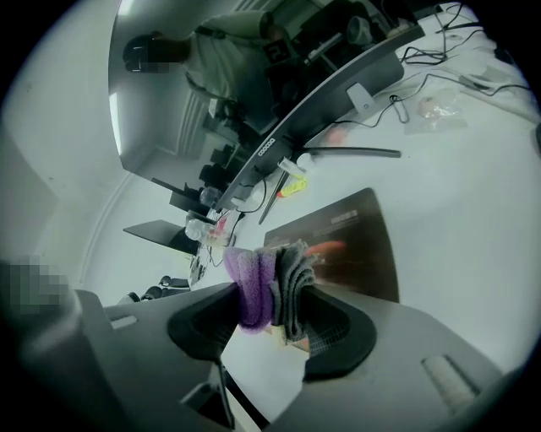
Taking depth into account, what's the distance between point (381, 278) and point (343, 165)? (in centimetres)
17.7 cm
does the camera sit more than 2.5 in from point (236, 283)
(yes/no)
Yes
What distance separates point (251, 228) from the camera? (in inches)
15.7 in
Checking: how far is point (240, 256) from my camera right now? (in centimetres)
9.7 cm
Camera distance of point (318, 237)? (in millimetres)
181 mm
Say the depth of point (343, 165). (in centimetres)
19.1 cm
